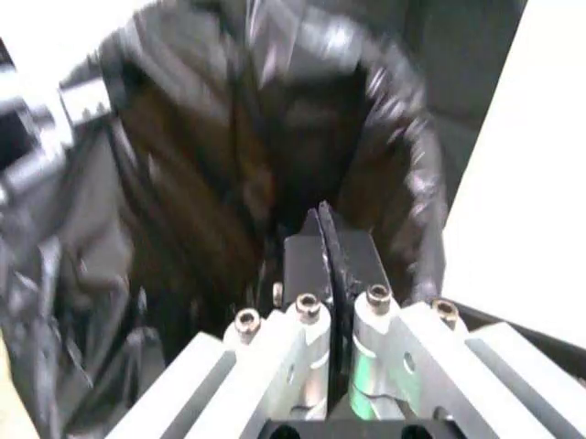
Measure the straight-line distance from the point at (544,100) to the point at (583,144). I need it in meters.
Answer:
Around 0.062 m.
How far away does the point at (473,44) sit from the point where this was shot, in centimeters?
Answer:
Around 29.5 cm.
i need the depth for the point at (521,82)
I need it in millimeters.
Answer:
Around 330 mm.
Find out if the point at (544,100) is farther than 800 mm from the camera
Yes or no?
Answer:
No.
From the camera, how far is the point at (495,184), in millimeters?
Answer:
Around 398 mm.
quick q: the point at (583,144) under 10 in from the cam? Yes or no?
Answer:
No.
